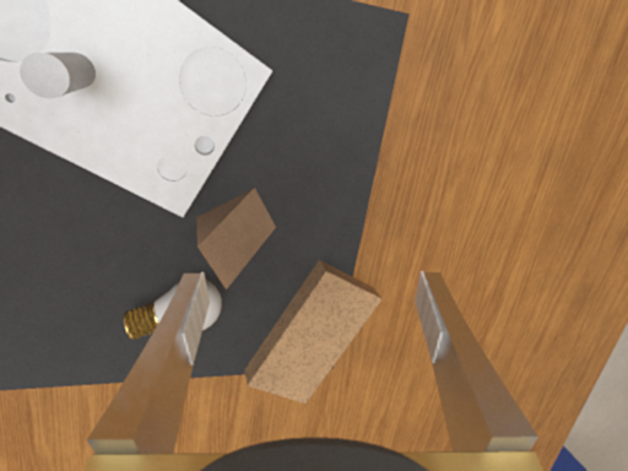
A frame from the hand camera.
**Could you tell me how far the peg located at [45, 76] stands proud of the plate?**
Approximately 0.068 metres

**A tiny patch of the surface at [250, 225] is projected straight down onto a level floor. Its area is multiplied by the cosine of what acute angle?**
Approximately 47°

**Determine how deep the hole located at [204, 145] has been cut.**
Approximately 0.010 metres

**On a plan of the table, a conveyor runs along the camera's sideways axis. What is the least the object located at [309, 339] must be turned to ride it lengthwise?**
Approximately 56°

